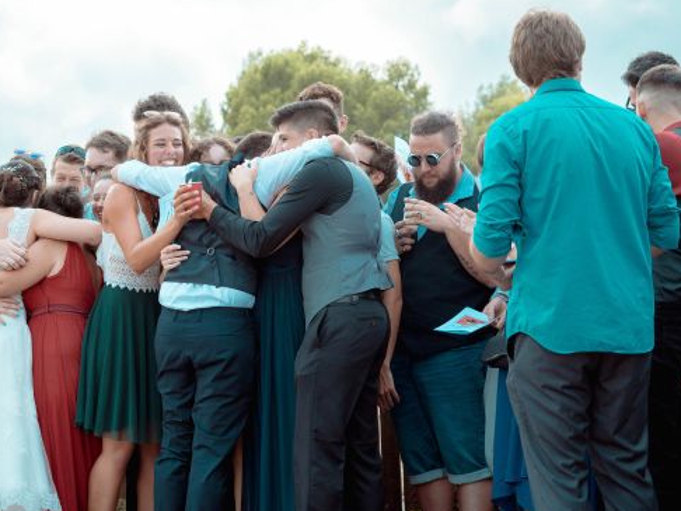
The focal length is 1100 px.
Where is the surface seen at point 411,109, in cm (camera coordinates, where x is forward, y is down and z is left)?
(4288, -567, -275)

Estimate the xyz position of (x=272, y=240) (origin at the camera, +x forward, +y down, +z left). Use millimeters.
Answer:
(4158, -58, 258)

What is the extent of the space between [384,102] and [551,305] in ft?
127

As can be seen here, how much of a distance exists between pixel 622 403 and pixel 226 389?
1.53 m

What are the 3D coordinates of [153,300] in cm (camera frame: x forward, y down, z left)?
(493, 20, 84)

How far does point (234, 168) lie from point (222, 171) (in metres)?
0.06

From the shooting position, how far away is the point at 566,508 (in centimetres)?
352

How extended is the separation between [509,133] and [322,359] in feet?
3.69

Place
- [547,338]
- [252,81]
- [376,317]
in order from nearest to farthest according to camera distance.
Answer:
[547,338] < [376,317] < [252,81]

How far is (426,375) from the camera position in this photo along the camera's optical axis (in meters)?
4.90

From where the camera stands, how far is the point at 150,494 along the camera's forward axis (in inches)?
195

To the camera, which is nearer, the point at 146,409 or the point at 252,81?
the point at 146,409

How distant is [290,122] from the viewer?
4498 mm

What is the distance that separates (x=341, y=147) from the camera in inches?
169

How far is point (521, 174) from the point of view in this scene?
3598mm

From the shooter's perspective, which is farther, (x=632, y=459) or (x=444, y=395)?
(x=444, y=395)

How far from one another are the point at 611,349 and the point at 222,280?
1591 mm

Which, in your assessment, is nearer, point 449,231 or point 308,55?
point 449,231

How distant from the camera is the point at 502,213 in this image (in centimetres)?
355

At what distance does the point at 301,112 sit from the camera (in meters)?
4.51

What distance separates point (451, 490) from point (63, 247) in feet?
6.79

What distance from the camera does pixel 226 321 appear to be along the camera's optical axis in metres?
4.32

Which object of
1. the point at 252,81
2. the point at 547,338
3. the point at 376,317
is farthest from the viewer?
the point at 252,81
